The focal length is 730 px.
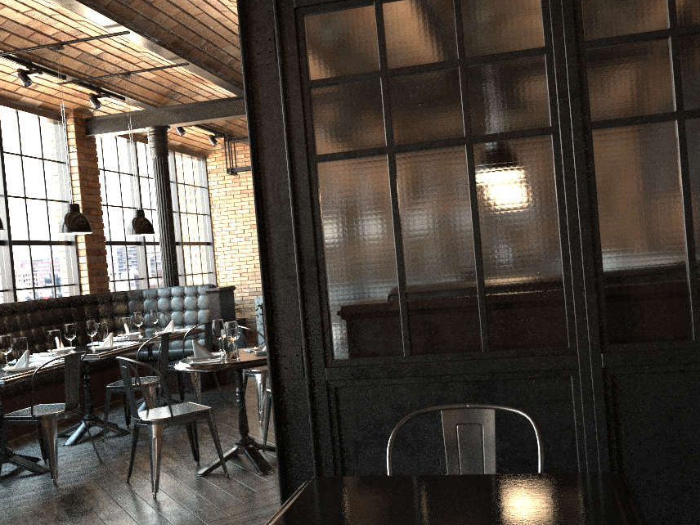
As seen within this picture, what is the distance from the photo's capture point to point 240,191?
43.8 feet

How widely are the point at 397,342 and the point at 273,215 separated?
73 cm

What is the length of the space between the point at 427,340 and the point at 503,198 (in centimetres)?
63

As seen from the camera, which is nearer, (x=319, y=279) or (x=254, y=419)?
(x=319, y=279)

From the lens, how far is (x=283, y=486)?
9.88ft

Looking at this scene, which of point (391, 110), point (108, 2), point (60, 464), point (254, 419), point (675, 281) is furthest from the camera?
point (254, 419)

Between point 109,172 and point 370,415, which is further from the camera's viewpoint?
point 109,172

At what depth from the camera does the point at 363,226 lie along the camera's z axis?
2.92 metres

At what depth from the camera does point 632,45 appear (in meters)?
2.66

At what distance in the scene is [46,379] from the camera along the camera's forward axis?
23.0 feet

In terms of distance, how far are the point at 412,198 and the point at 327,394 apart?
0.87 m

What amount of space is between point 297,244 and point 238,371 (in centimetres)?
226

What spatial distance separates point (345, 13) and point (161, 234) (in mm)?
6860

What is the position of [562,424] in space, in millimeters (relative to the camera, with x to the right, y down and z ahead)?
(812, 621, 2750)

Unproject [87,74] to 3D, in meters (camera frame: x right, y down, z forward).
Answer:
(-2.77, -1.99, 7.75)

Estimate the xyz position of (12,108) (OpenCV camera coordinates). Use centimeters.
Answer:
(-390, -178, 850)

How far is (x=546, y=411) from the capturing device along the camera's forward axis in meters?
2.76

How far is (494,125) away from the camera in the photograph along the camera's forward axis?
9.15 ft

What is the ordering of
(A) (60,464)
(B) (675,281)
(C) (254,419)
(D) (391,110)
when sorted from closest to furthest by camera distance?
(B) (675,281), (D) (391,110), (A) (60,464), (C) (254,419)

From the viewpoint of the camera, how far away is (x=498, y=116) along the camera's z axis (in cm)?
279

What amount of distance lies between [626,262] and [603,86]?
2.18 ft

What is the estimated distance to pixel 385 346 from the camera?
2913 mm

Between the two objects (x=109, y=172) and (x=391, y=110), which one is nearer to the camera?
(x=391, y=110)
